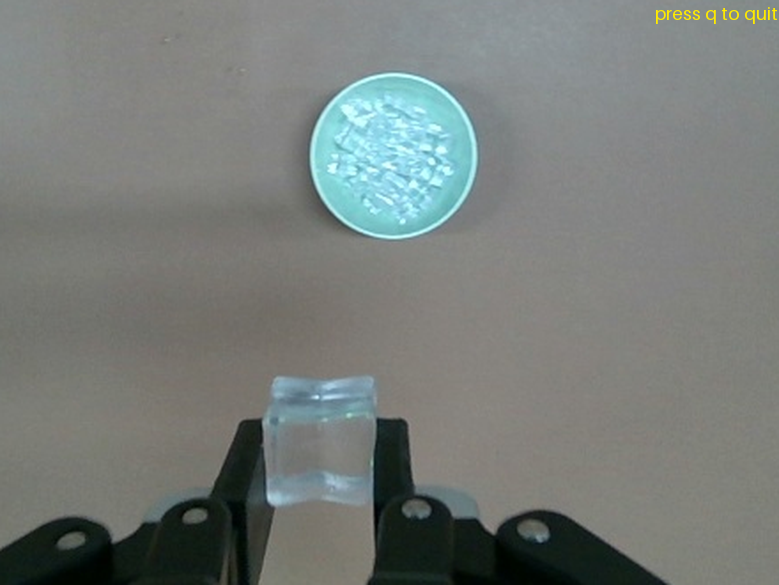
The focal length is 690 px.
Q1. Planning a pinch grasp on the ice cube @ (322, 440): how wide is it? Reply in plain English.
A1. 2 cm wide.

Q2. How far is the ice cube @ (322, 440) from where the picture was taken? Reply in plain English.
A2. Estimated at 14 cm.

